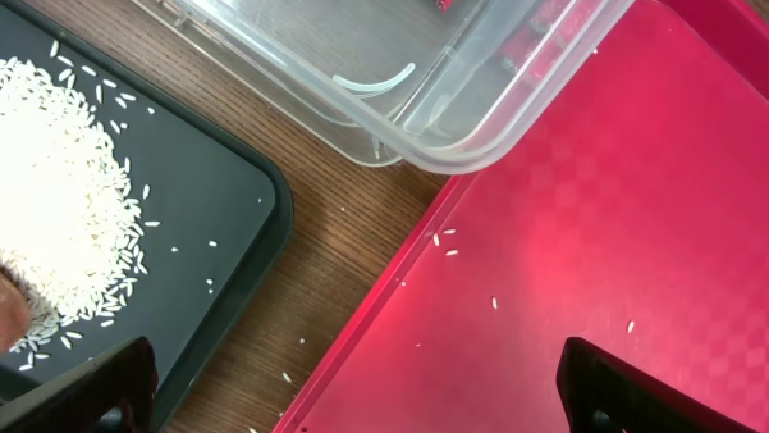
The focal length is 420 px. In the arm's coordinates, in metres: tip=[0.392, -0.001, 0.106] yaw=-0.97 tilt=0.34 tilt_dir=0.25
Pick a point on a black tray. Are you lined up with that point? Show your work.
Black tray: at (219, 200)
Going straight down, the gripper lands at: (330, 247)
Gap right in the image ≈ -0.053 m
Gap up in the image ≈ 0.024 m
Image right, in the arm's axes = (cos(yaw), sin(yaw)) = (cos(-0.97), sin(-0.97)) = (0.565, -0.825)
Image up, in the arm's axes = (-sin(yaw), cos(yaw)) = (0.825, 0.565)
Move = gap right × image right + gap up × image up = -0.053 × (0.565, -0.825) + 0.024 × (0.825, 0.565) = (-0.010, 0.057) m
Goal = tip + move = (0.392, -0.001) + (-0.010, 0.057) = (0.382, 0.056) m
Length of the move = √((-0.010)² + 0.057²) = 0.058 m
Lined up (within 0.02 m)? 0.058 ≥ 0.02, so no
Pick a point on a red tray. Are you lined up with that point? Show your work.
Red tray: at (610, 224)
Going straight down, the gripper lands at: (330, 247)
Gap right in the image ≈ 0.150 m
Gap up in the image ≈ 0.011 m
Image right, in the arm's axes = (cos(yaw), sin(yaw)) = (cos(-0.97), sin(-0.97)) = (0.565, -0.825)
Image up, in the arm's axes = (-sin(yaw), cos(yaw)) = (0.825, 0.565)
Move = gap right × image right + gap up × image up = 0.150 × (0.565, -0.825) + 0.011 × (0.825, 0.565) = (0.094, -0.118) m
Goal = tip + move = (0.392, -0.001) + (0.094, -0.118) = (0.486, -0.119) m
Length of the move = √(0.094² + (-0.118)²) = 0.151 m
Lined up (within 0.02 m)? 0.151 ≥ 0.02, so no
